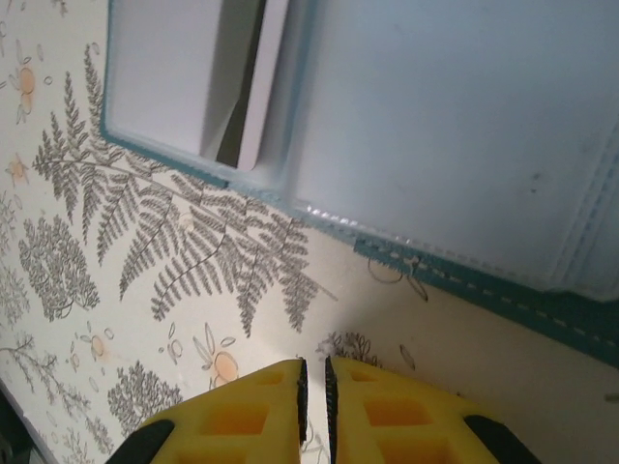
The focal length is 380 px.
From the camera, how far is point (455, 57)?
0.065 m

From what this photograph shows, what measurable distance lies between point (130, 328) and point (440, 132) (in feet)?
0.449

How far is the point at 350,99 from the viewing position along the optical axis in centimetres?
7.5

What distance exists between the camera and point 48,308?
0.616 feet

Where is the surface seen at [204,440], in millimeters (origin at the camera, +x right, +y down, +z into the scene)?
(-17, 32, 57)

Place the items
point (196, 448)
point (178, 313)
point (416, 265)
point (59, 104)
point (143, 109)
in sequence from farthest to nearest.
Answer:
point (59, 104) > point (178, 313) > point (143, 109) > point (416, 265) > point (196, 448)

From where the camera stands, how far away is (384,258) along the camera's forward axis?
0.086 m

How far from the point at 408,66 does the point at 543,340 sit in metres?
0.057

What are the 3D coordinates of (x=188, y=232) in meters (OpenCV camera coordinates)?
(-0.040, 0.000, 0.122)

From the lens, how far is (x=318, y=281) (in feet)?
0.317

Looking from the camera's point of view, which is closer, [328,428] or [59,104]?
[328,428]

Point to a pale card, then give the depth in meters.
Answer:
(227, 87), 0.089 meters

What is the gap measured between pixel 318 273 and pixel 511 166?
0.165ft

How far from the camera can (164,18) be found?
97 mm

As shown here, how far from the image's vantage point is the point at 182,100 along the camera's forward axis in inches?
3.86

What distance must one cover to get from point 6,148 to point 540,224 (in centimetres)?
23.3

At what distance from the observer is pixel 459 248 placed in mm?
72
